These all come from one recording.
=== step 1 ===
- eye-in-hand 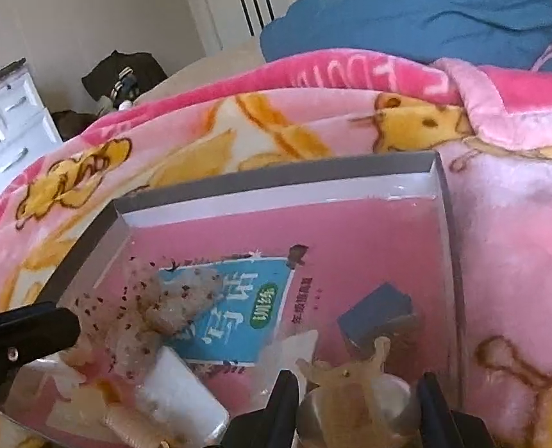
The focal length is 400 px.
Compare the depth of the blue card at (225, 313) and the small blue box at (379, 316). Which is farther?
blue card
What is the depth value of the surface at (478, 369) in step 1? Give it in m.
0.156
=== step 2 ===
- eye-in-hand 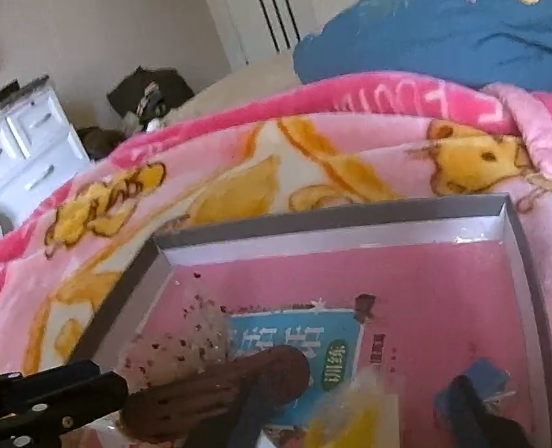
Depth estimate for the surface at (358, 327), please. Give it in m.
0.227
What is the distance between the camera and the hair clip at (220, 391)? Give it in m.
0.190
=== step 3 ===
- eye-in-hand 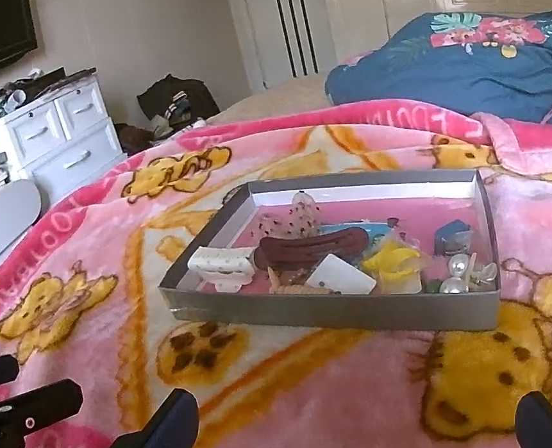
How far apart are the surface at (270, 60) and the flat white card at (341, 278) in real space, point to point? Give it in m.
3.473
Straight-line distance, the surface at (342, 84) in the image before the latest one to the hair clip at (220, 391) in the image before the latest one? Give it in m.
0.400
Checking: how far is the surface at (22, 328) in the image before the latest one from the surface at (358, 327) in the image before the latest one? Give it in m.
0.405
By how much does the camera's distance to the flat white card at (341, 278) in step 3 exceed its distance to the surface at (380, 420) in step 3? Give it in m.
0.119
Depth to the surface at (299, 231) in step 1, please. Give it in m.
0.290
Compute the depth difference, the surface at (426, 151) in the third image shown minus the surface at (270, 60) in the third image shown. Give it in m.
-2.898
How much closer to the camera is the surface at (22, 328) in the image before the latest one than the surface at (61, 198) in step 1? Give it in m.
0.139
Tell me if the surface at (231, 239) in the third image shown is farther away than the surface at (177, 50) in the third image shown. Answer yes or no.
no
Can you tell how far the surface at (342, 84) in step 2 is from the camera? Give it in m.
0.472
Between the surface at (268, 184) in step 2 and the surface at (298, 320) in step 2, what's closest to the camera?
surface at (298, 320) in step 2
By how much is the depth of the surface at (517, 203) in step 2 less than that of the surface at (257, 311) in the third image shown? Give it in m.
0.074
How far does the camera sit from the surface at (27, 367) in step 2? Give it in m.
0.330
